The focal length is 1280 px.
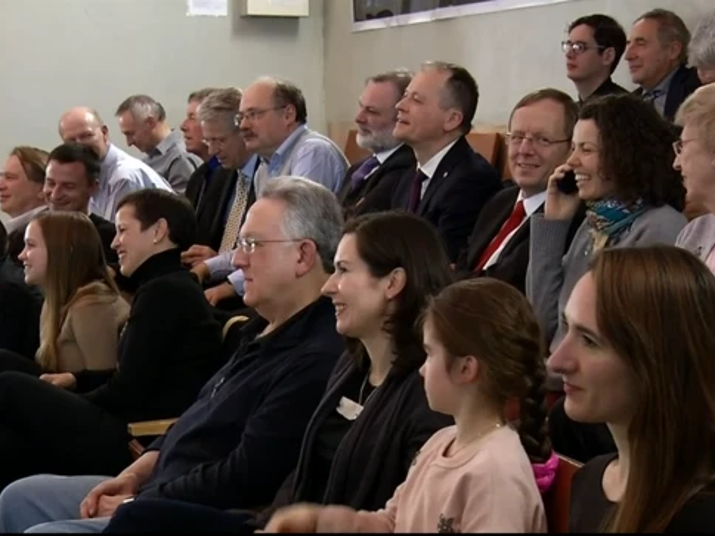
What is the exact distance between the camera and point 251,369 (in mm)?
2997

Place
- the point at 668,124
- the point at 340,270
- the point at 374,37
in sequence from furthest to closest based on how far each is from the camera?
the point at 374,37
the point at 668,124
the point at 340,270

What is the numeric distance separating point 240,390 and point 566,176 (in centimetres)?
106

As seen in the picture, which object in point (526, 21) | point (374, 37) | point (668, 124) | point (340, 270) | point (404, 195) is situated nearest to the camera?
point (340, 270)

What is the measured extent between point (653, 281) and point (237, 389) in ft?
4.83

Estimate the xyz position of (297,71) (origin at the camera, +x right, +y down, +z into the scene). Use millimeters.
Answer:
(-378, -1243, 8075)

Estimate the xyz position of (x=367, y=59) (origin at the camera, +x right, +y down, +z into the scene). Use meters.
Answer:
(0.05, -1.19, 7.28)

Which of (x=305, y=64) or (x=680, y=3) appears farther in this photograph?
(x=305, y=64)

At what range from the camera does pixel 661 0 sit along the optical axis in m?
4.69

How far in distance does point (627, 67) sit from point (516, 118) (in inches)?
47.0

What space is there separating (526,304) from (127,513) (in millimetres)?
938

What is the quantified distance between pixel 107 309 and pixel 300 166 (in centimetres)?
142

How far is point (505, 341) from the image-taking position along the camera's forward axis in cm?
205

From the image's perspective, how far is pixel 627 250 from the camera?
175 centimetres

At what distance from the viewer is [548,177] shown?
12.0 feet

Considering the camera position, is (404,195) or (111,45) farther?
(111,45)

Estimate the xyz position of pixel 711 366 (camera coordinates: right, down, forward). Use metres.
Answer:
(0.47, 0.13, 1.69)

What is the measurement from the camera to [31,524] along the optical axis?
10.3 ft

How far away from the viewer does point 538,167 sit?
3709mm

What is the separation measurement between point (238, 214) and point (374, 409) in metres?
3.07

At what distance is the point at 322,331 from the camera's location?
294 cm

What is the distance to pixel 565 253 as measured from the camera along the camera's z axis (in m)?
3.42

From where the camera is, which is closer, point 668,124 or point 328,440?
point 328,440
